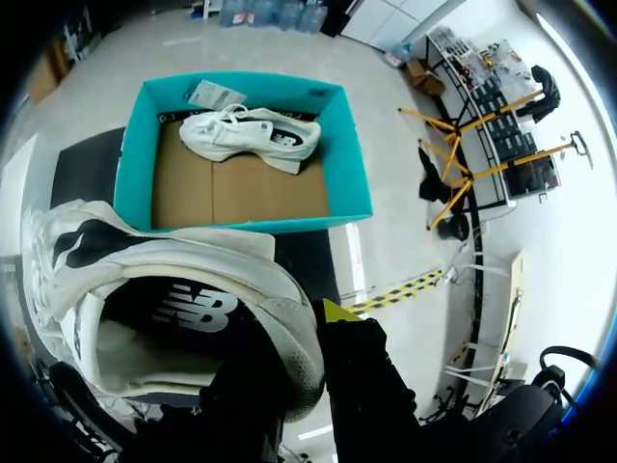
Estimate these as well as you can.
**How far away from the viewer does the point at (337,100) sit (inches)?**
approximately 14.6 inches

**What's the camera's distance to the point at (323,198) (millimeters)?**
approximately 462 millimeters

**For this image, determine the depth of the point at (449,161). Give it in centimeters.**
approximately 162.3 centimeters

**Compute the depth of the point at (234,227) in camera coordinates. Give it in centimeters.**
approximately 24.9 centimeters

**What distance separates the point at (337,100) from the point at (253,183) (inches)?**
approximately 10.0 inches

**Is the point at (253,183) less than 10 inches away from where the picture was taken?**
no

